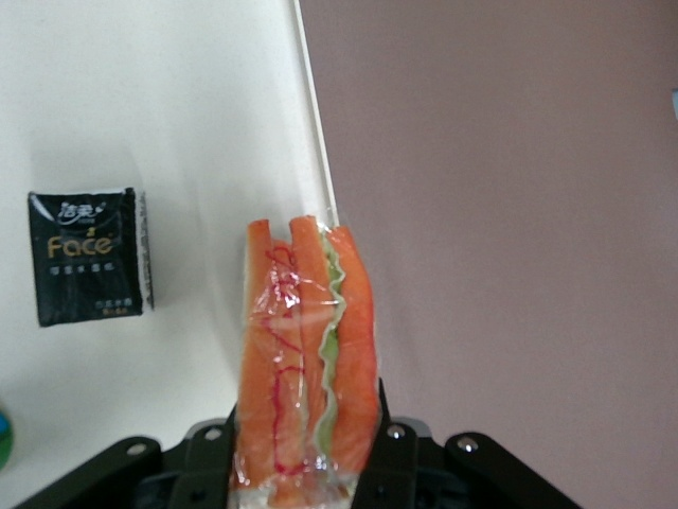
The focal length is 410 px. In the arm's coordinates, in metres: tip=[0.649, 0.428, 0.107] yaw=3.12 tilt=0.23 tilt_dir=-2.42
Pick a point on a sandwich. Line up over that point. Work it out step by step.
Sandwich: pixel (307, 360)
Going straight down, the gripper lands at: (318, 395)
Error right in the picture ≈ -0.006 m
Error up in the picture ≈ 0.021 m
Picture right, in the arm's axes = (cos(yaw), sin(yaw)) = (cos(3.12), sin(3.12)) = (-1.000, 0.022)
Picture up, in the arm's axes = (-sin(yaw), cos(yaw)) = (-0.022, -1.000)
Move = error right * picture right + error up * picture up = -0.006 * (-1.000, 0.022) + 0.021 * (-0.022, -1.000) = (0.006, -0.021) m
New position = tip + move = (0.649, 0.428) + (0.006, -0.021) = (0.655, 0.407) m
Distance to move = sqrt(0.006^2 + (-0.021)^2) = 0.022 m
Lined up before moving (within 0.02 m)? 0.022 >= 0.02, so no
